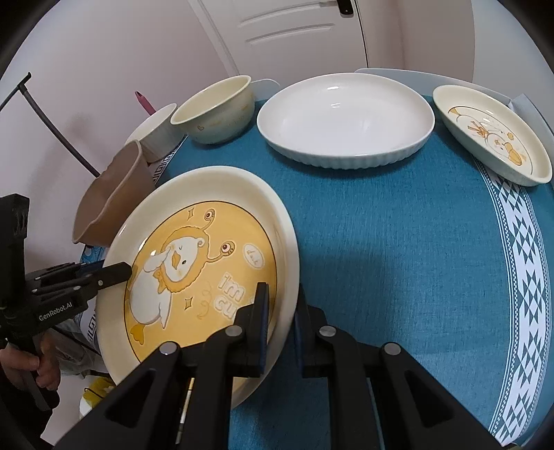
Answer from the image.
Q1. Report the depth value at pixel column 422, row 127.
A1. Its depth is about 155 mm.

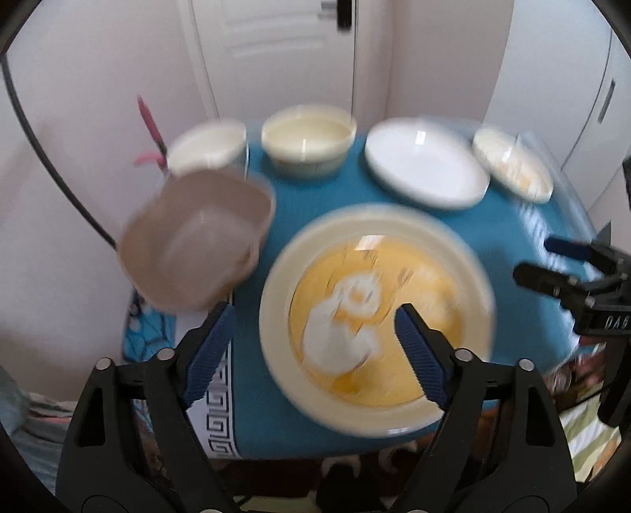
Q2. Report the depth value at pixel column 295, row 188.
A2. Its depth is about 322 mm.

